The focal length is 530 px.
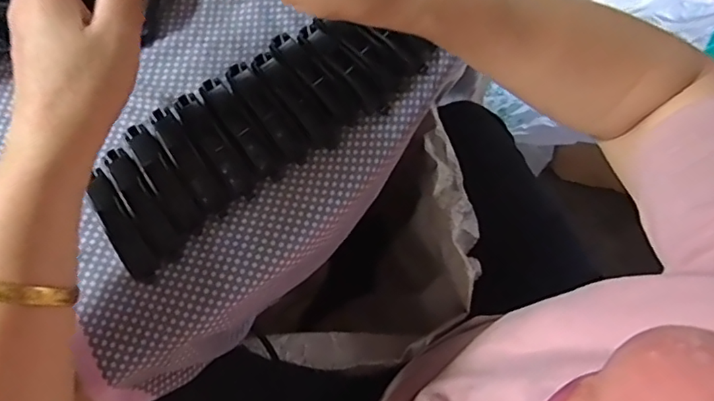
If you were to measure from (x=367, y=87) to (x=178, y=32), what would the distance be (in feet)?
0.436

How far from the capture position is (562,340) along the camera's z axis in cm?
33.2

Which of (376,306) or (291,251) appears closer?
(291,251)

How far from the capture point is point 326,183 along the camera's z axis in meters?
0.331

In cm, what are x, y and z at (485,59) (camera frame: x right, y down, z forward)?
(7.3, -8.1, 30.4)

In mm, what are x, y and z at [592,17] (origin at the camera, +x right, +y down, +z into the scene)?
(137, -108, 316)

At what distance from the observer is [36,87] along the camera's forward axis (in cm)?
21.9

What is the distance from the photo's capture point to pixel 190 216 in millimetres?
311

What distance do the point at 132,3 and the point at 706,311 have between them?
0.300 meters

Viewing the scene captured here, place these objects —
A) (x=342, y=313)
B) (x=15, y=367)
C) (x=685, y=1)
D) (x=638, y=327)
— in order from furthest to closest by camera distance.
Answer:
(x=685, y=1)
(x=342, y=313)
(x=638, y=327)
(x=15, y=367)

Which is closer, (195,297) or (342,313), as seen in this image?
(195,297)

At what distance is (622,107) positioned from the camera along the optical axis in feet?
1.059

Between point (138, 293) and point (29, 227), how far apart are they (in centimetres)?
9.3

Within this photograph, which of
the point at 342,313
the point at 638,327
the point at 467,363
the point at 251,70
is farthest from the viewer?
the point at 342,313

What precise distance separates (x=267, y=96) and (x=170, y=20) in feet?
0.311

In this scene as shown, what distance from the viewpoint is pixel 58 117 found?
0.720 feet

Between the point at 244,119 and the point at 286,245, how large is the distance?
8.2cm

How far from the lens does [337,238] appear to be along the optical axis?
1.132 feet

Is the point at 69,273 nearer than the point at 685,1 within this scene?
Yes

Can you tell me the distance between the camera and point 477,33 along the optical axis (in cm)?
28.4

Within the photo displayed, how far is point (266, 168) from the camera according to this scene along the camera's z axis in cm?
32.6

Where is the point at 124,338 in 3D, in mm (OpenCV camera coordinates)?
(-134, 79, 298)

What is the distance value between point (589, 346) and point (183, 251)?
0.240 meters
